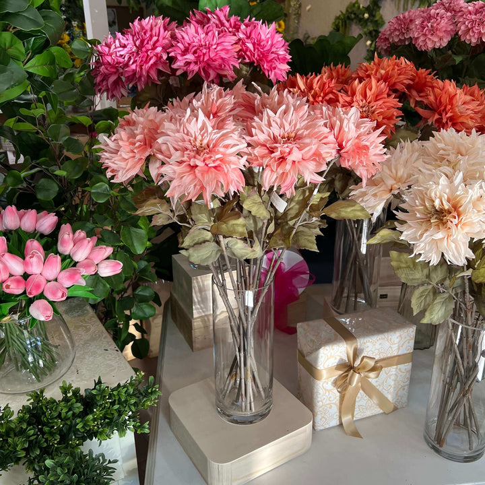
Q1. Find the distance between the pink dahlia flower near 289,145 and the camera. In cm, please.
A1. 104.7 cm.

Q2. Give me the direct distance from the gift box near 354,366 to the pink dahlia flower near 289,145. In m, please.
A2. 0.535 m.

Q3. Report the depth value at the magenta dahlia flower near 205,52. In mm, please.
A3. 1354 mm.

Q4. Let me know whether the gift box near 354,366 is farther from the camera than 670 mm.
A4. Yep.

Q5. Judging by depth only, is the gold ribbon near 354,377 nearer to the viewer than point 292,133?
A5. Nope.

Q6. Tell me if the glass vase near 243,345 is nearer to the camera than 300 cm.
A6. Yep.

